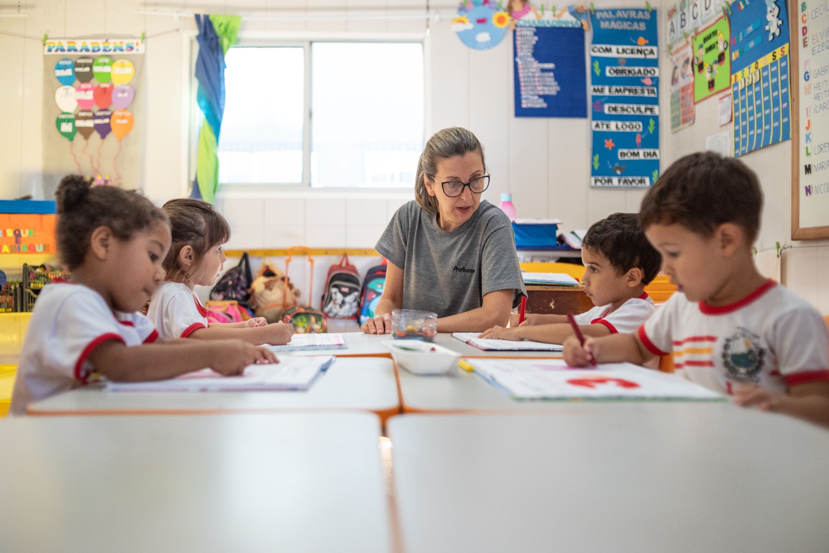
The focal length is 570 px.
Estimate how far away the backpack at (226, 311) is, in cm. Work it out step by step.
Edge pixels: (206, 314), (253, 314)
Actual size ≈ 26.8 cm
Apparent size = 253 - 206 = 47 px
Distance = focal length * actual size / apparent size = 570 * 26.8 / 47 = 325.0 cm
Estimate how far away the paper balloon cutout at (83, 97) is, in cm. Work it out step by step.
Edge pixels: (85, 82), (85, 110)
Actual size ≈ 17.6 cm
Apparent size = 110 - 82 = 28 px
Distance = focal length * actual size / apparent size = 570 * 17.6 / 28 = 358.3 cm
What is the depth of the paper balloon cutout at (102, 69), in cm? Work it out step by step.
Edge pixels: (102, 55), (102, 82)
Actual size ≈ 17.4 cm
Apparent size = 82 - 55 = 27 px
Distance = focal length * actual size / apparent size = 570 * 17.4 / 27 = 367.3 cm
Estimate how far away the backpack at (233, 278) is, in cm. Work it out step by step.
Edge pixels: (244, 251), (244, 306)
Actual size ≈ 33.8 cm
Apparent size = 306 - 251 = 55 px
Distance = focal length * actual size / apparent size = 570 * 33.8 / 55 = 350.3 cm
